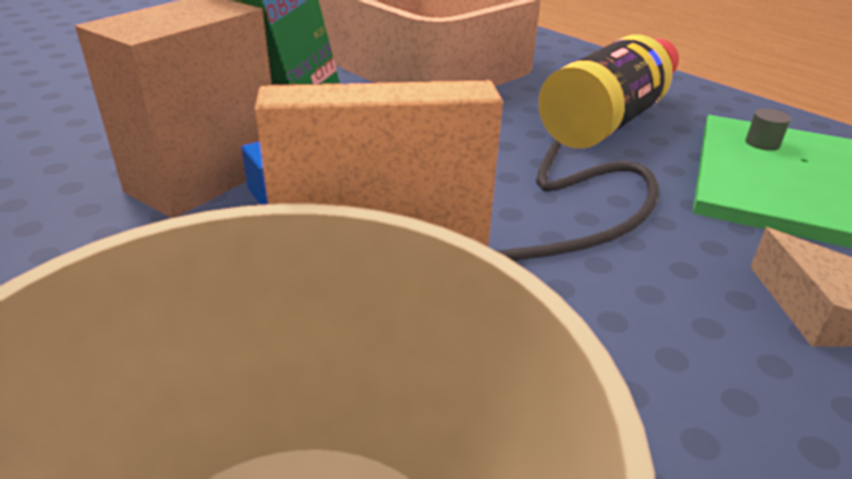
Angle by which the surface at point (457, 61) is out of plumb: 0 degrees
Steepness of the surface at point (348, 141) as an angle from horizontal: 90 degrees
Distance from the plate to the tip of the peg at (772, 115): 0.7 in
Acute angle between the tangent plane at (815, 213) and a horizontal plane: 0 degrees
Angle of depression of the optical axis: 35 degrees
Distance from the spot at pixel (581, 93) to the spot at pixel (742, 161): 4.0 in
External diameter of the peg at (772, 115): 0.8 in
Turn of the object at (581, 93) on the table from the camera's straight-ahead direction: 39 degrees
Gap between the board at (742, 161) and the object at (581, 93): 1.2 in
